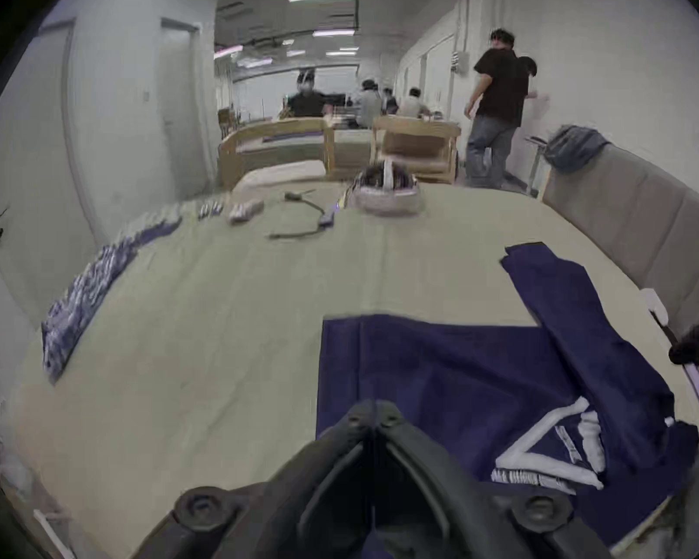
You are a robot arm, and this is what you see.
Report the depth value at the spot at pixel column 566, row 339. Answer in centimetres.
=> roughly 28.5cm
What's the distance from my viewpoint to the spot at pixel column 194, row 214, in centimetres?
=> roughly 79.5cm
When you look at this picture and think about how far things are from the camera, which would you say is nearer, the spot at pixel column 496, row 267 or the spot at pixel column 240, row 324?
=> the spot at pixel column 240, row 324
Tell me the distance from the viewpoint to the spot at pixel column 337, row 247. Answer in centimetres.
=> roughly 52.8cm
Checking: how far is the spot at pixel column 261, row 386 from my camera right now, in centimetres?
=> roughly 28.5cm
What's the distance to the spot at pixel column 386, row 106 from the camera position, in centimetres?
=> roughly 408.5cm
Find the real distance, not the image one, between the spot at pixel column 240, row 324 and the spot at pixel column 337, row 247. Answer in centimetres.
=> roughly 25.9cm
